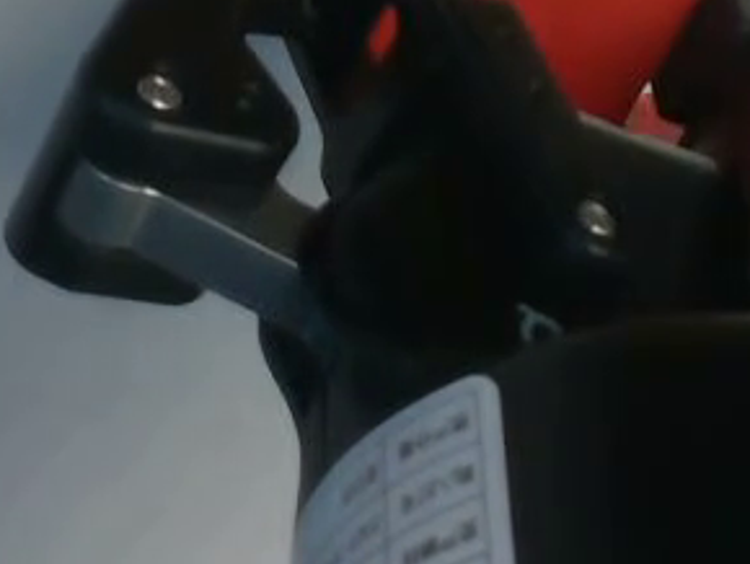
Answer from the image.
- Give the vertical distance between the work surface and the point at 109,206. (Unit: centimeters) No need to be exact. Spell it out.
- Seventeen centimetres.
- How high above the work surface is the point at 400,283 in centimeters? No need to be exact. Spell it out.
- Eighteen centimetres.
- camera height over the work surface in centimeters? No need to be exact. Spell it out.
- Thirty centimetres.
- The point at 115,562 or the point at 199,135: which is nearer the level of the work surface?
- The point at 115,562.
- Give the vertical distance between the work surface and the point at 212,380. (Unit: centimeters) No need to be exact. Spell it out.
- Zero centimetres.
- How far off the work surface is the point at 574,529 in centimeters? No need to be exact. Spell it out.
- Twenty-two centimetres.
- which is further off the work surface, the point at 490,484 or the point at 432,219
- The point at 490,484.
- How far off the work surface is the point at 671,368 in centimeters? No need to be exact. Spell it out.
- Twenty-two centimetres.
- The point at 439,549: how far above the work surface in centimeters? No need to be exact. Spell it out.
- Twenty-two centimetres.
